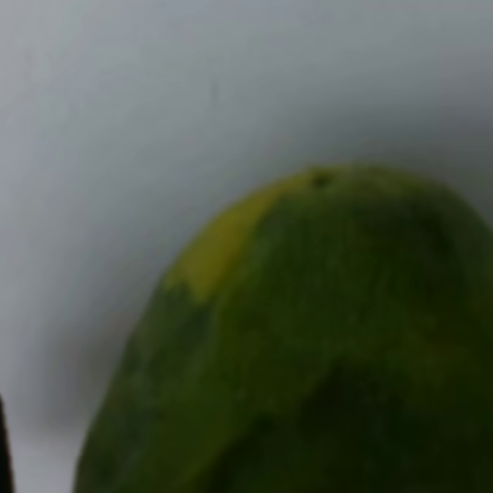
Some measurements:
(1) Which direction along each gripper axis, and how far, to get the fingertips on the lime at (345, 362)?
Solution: 0.1 inches right, 1.1 inches up and 1.1 inches back.
